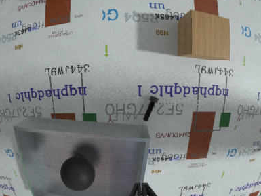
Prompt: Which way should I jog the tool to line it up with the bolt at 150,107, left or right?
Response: Right

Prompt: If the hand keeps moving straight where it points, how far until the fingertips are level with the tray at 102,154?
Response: Approx. 9.4cm

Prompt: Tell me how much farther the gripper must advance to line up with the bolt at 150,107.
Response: Approx. 8.9cm

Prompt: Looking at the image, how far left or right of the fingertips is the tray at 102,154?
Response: Left by 3.8cm

